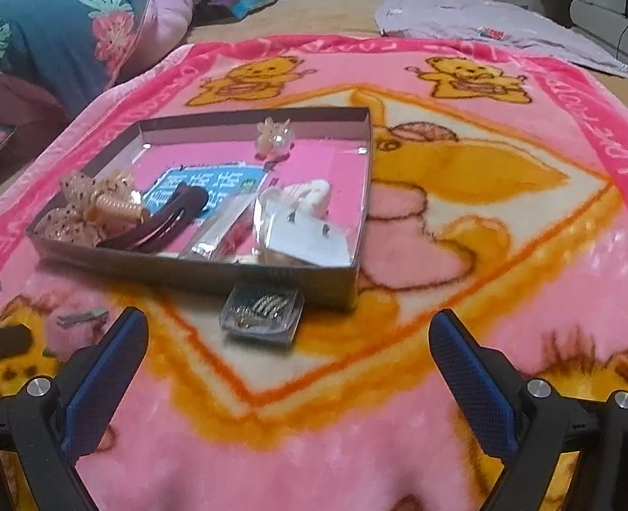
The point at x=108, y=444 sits six inches from the camera.
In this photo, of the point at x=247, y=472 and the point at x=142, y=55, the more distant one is the point at x=142, y=55.
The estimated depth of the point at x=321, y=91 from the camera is nineteen inches.
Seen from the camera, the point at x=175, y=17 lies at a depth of thirty-one inches.
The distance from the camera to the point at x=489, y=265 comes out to nine inches.
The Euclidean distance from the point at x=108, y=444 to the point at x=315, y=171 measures eleven inches.
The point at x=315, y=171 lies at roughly thirteen inches from the camera.
